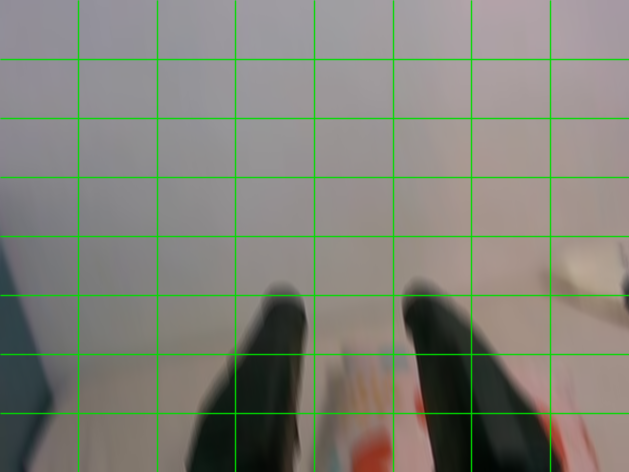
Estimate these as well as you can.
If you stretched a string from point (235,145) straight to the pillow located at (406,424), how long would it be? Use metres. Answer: 0.572
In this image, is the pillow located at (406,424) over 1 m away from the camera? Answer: No
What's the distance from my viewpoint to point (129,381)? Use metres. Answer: 0.893
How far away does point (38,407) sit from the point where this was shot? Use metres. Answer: 0.818
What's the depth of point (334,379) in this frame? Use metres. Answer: 0.851
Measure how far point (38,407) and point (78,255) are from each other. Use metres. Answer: 0.279
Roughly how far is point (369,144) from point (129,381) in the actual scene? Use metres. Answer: 0.678
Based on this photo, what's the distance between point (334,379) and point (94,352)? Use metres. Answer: 0.479
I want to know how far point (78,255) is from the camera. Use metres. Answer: 0.842
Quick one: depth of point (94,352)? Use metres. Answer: 0.902
